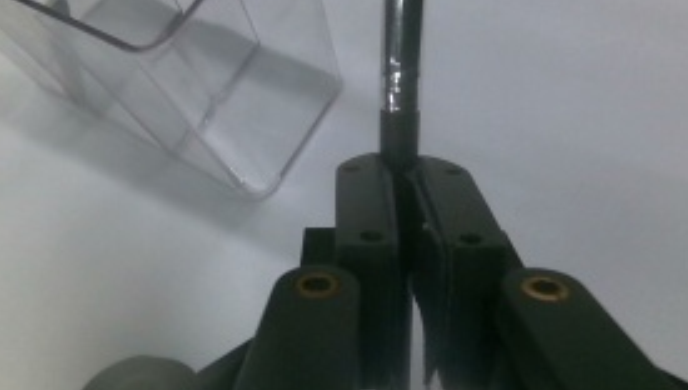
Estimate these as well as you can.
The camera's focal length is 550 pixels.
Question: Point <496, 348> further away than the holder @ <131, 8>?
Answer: No.

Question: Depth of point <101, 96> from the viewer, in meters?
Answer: Estimated at 0.174 m.

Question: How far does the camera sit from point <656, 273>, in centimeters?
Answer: Close to 16.2 cm.

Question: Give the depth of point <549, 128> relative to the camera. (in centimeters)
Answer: The camera is 18.6 cm from point <549, 128>.

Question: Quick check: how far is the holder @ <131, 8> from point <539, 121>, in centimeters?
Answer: Estimated: 13.7 cm.

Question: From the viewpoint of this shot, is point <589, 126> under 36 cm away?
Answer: Yes.

